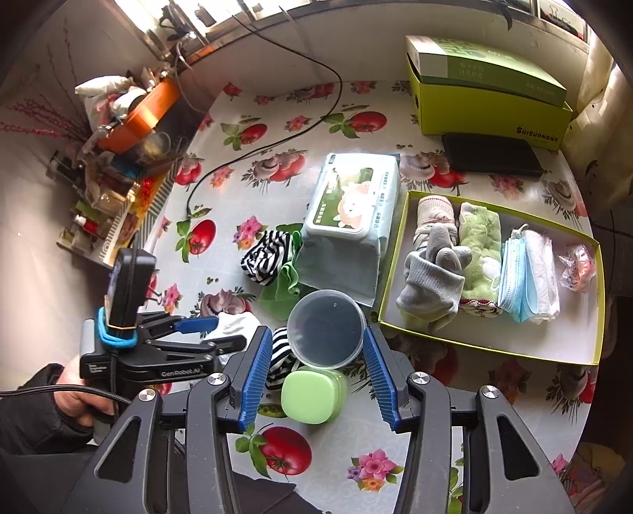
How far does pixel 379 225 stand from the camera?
0.221 m

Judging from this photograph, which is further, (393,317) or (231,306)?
(231,306)

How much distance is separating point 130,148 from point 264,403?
75.0cm

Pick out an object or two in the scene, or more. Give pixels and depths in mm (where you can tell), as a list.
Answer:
- green towel [479,245]: 198 mm
- orange bowl [138,119]: 383 mm
- round clear container [326,328]
- black wallet [490,157]: 257 mm
- yellow-green tray [486,347]: 190 mm
- green carton [486,99]: 213 mm

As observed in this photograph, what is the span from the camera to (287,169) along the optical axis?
37.6cm

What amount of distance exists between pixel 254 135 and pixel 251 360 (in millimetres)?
499

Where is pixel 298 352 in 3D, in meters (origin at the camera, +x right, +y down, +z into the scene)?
(-0.015, 0.074, 0.207)

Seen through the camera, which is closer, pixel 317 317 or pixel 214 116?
pixel 317 317

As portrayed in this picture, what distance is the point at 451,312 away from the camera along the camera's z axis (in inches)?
7.27

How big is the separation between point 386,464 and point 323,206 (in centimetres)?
28.4

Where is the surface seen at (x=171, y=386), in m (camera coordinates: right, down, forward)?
(-0.234, 0.189, 0.310)

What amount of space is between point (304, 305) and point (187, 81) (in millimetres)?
660

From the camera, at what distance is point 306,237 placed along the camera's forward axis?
0.796ft

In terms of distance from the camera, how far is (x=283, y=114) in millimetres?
454

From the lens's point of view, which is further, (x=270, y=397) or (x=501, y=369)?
(x=270, y=397)

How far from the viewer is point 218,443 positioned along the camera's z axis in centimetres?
5.0

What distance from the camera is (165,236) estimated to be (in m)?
0.430

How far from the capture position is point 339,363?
0.627 ft
